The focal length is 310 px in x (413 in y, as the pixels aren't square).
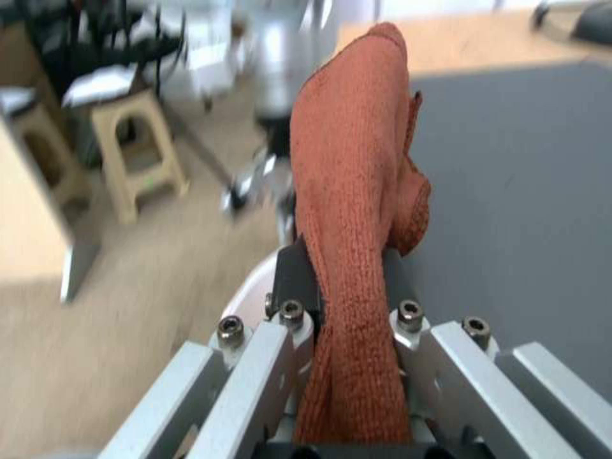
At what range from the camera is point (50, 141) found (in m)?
1.568

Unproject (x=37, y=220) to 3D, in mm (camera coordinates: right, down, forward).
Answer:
(-1086, -28, 1220)

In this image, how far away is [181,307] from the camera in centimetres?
120.5

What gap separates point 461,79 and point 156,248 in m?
1.343

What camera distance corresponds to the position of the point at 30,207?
119.6cm

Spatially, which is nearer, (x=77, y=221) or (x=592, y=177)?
(x=592, y=177)

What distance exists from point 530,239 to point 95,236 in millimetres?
1750

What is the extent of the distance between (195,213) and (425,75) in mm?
1310

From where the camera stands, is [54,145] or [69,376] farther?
[54,145]

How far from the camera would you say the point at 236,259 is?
1.377 m

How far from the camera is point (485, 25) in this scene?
0.728 metres

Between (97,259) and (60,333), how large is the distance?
0.317 meters

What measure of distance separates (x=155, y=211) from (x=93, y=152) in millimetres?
776

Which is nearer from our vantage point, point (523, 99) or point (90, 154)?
point (523, 99)

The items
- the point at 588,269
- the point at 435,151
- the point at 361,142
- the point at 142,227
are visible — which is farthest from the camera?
the point at 142,227

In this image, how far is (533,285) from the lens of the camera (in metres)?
0.244

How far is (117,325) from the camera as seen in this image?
1153 mm

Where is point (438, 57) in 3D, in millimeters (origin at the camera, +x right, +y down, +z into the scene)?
(256, -256, 612)

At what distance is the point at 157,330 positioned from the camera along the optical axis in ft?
3.728

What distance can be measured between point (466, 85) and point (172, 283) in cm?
118.7

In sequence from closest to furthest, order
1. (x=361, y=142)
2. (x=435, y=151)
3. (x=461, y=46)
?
1. (x=361, y=142)
2. (x=435, y=151)
3. (x=461, y=46)

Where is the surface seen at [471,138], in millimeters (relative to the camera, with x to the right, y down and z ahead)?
(211, -89, 401)

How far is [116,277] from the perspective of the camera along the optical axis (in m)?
1.313
